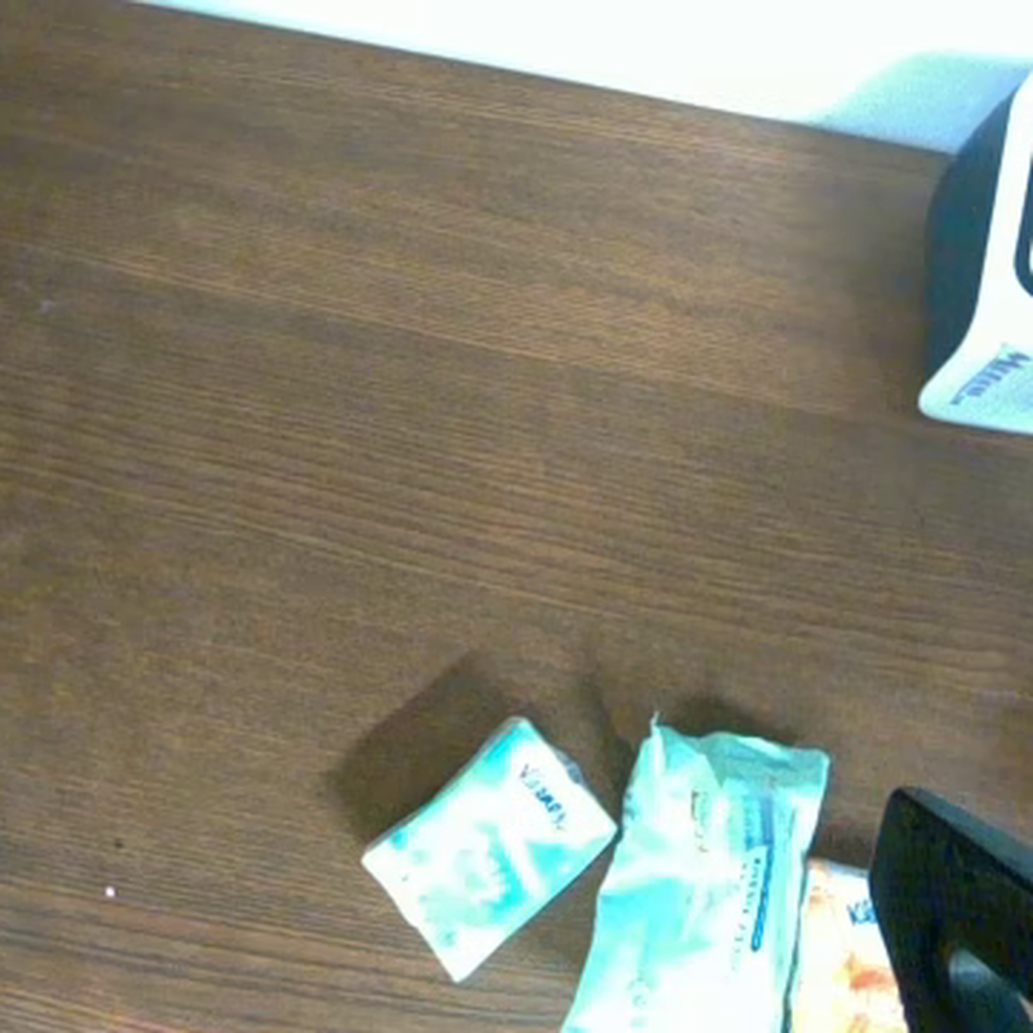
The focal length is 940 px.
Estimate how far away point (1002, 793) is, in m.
0.359
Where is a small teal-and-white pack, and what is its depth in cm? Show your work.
Location: (492, 847)
Edge pixels: (410, 919), (575, 768)
Span in pixels = sqrt((575 - 410)**2 + (919 - 768)**2) = 224 px
Real span ~ 7.6 cm
Depth = focal length * real span / span in pixels = 940 * 7.6 / 224 = 31.9 cm
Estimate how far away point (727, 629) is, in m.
0.374
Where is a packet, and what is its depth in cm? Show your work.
Location: (690, 962)
Edge pixels: (610, 874), (799, 909)
Span in pixels = sqrt((799 - 610)**2 + (909 - 874)**2) = 192 px
Real span ~ 6.5 cm
Depth = focal length * real span / span in pixels = 940 * 6.5 / 192 = 31.8 cm
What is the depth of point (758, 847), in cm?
31.1
